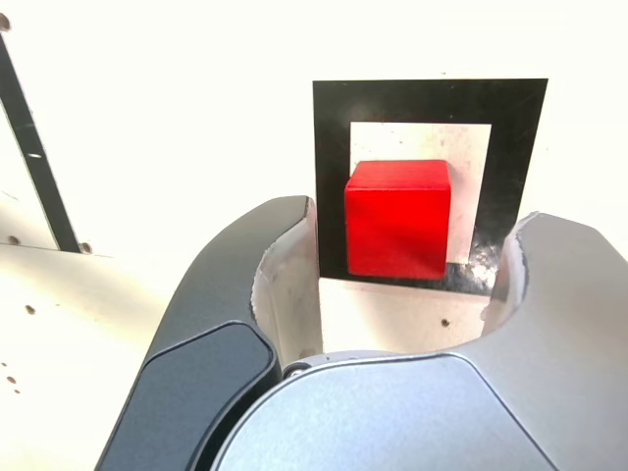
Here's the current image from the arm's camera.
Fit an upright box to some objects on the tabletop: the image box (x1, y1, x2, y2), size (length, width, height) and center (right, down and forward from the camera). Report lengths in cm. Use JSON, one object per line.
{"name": "red cube", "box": [344, 160, 450, 279], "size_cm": [4.2, 4.0, 4.1], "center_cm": [3.8, -1.0, 17.3]}

